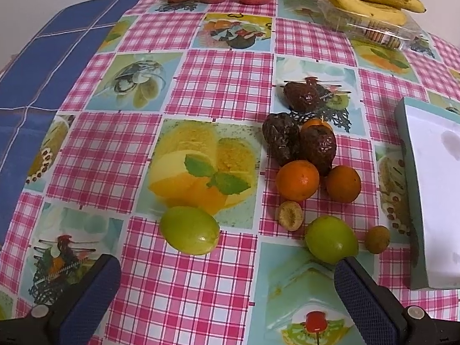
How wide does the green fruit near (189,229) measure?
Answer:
Best guess: 4.9 centimeters.
